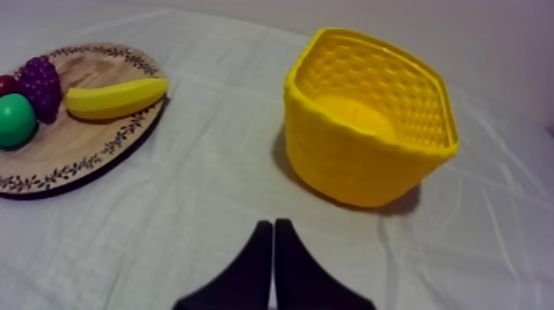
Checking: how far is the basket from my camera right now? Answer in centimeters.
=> About 26.6 cm.
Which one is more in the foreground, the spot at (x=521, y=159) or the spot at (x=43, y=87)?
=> The spot at (x=43, y=87) is closer to the camera.
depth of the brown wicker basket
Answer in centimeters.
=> I can't spot any brown wicker basket.
